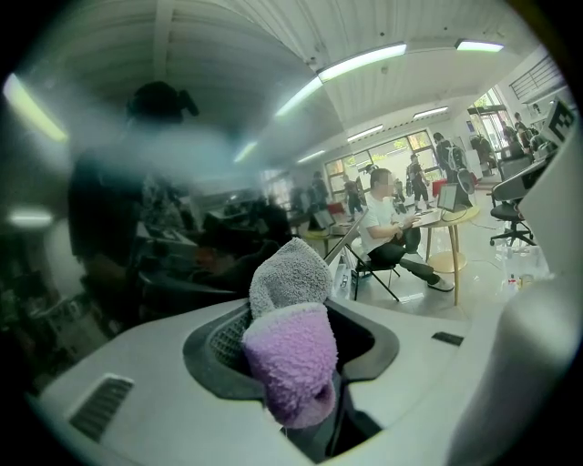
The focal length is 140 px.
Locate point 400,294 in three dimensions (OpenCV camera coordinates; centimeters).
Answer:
(118.2, 66.6, 116.8)

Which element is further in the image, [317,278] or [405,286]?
[405,286]

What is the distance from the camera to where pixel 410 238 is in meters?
1.005

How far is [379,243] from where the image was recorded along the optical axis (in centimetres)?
118.0

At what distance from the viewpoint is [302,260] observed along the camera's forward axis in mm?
108

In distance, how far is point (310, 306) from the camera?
8.6cm

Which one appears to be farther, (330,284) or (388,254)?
(388,254)

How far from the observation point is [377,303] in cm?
122.0

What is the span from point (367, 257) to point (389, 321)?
1.509 metres

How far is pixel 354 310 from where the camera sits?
0.082 m

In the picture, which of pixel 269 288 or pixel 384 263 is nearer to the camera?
pixel 269 288

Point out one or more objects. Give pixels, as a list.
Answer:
- folded cloth (290, 350)

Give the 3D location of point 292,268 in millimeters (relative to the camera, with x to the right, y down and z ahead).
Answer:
(2, 27, 103)

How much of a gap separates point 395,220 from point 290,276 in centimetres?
148.1

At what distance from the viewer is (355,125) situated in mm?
3021

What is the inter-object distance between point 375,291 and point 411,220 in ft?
2.886

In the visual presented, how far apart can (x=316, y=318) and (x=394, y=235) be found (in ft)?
4.857

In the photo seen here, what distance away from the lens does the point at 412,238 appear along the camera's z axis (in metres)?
0.998
